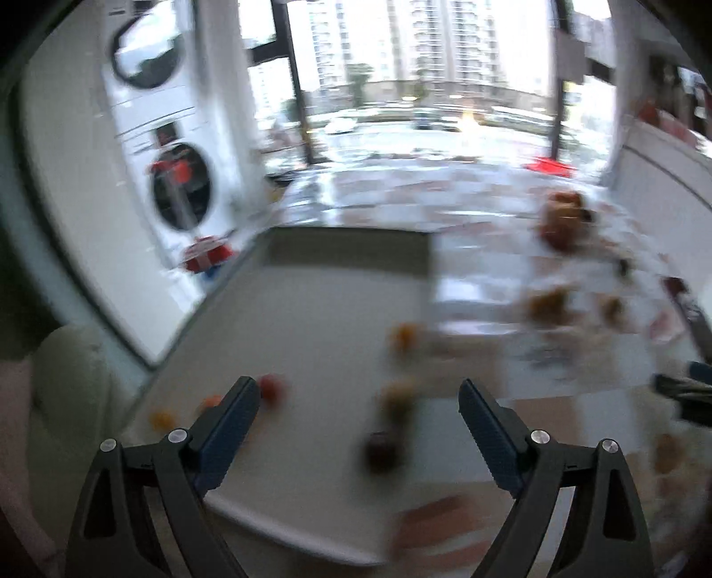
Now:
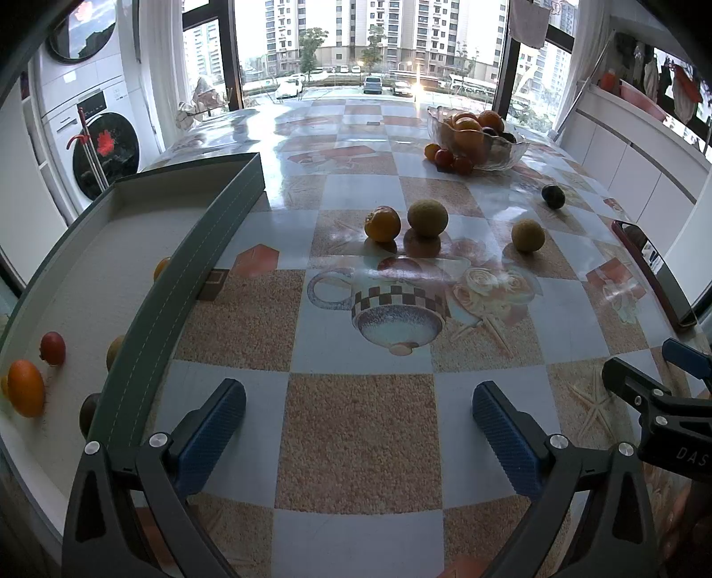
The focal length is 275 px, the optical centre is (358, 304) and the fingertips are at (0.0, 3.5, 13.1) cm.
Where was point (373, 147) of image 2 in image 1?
[497, 224]
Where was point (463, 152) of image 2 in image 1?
[563, 233]
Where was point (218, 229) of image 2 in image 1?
[429, 300]
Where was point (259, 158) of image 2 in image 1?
[433, 238]
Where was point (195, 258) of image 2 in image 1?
[429, 324]
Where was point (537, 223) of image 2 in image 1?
[617, 294]
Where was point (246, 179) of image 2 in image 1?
[433, 256]
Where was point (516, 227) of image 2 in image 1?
[605, 299]
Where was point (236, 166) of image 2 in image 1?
[410, 240]
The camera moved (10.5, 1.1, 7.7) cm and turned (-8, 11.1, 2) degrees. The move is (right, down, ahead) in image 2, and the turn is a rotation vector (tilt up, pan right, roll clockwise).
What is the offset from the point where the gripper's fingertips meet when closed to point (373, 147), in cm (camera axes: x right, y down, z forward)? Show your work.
Same point in image 1: (497, 224)
Lens distortion: too large to triangulate
Depth by eye ≈ 28.4 cm
Right of the camera ≈ 1.7 cm
Down from the camera ≈ -18.4 cm
From the fingertips = (right, down, depth) − fingertips = (1.7, -18.4, 28.4) − (0.0, 3.5, 13.1) = (1.7, -21.9, 15.3) cm
Would the fingertips close on that exact spot? no
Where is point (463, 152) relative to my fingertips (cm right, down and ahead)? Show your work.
Same point in image 1: (563, 233)
Lens distortion: too large to triangulate
Depth by eye ≈ 24.5 cm
Right of the camera ≈ 11.1 cm
Down from the camera ≈ -16.2 cm
From the fingertips = (right, down, depth) − fingertips = (11.1, -16.2, 24.5) − (0.0, 3.5, 13.1) = (11.1, -19.7, 11.4) cm
Would the fingertips close on that exact spot? no
